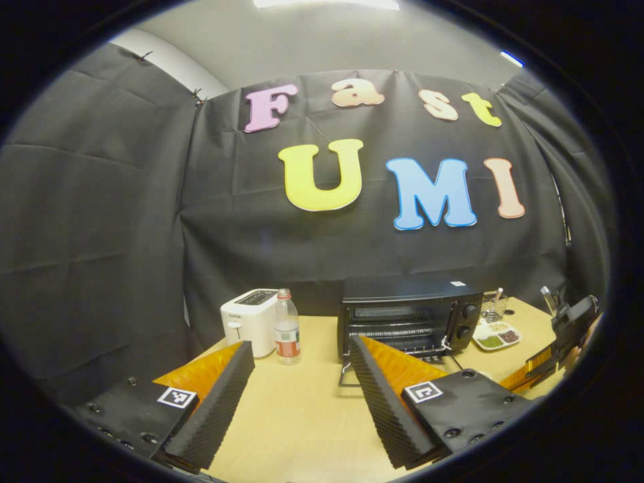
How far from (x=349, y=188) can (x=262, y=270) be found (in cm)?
51.2

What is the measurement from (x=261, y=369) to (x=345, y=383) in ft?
0.738

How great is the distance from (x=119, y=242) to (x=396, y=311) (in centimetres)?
102.8

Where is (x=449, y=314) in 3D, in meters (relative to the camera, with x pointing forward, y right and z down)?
(0.440, 0.327, 0.200)

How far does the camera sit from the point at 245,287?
0.862m

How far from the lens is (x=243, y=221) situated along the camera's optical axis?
85.0 centimetres

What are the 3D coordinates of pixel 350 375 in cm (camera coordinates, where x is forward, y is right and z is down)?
(43.3, 8.4, 37.3)

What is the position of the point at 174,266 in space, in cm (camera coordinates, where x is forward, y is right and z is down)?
(74.4, -62.0, 12.0)

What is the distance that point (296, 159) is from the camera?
84.3 cm

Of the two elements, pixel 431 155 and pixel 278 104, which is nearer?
pixel 431 155

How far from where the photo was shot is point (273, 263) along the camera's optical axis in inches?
33.27

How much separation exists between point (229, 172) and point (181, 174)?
260 millimetres

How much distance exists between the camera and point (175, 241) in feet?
2.538

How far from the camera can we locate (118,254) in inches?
19.81

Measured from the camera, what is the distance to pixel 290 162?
845 mm

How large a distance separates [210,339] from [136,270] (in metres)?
0.563

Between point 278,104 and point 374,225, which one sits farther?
point 278,104

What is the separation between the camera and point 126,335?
1.525 ft

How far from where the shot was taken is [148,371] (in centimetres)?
48.9

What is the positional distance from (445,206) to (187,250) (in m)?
1.142
